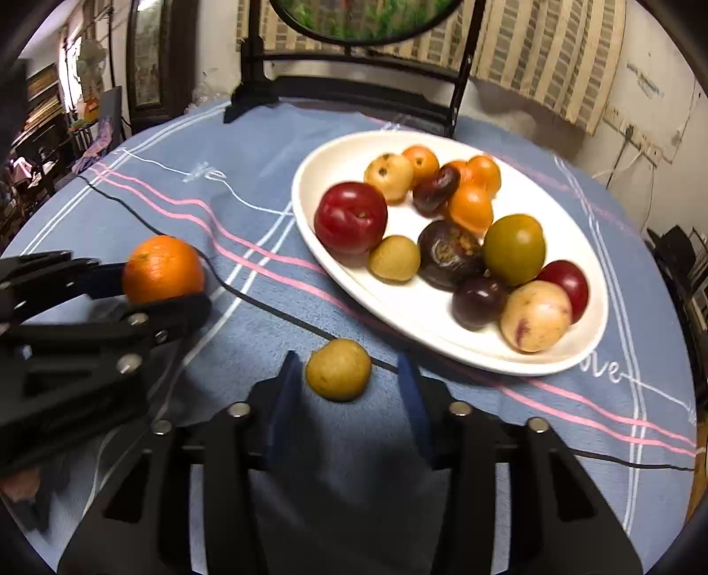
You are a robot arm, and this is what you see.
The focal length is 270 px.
> Is it false or true that the yellow-green round fruit at (337, 372) lies on the side of the orange at (163, 268) opposite the left?
true
> Starting a slow downward pan at the top of the picture, which would a viewer see before the other: the cherry tomato at (352, 212) or the yellow-green round fruit at (337, 372)?
the cherry tomato
> Does moving the orange at (163, 268) to the image centre require decreasing its x-coordinate?
no
